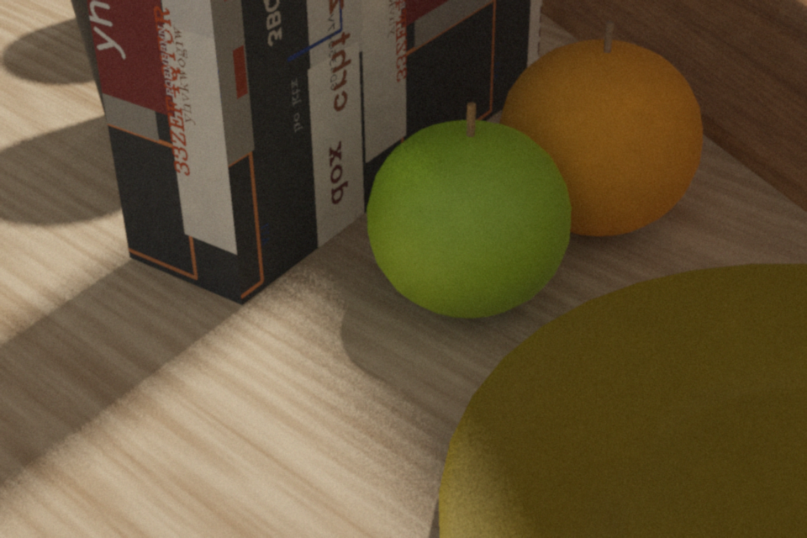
[INFO] the spot at pixel column 709, row 132 distance to camera (centimetres): 47.5
[INFO] the spot at pixel column 230, row 126 depth (from camera) (centimetres): 35.2
[INFO] the spot at pixel column 646, row 286 depth (centimetres): 36.8
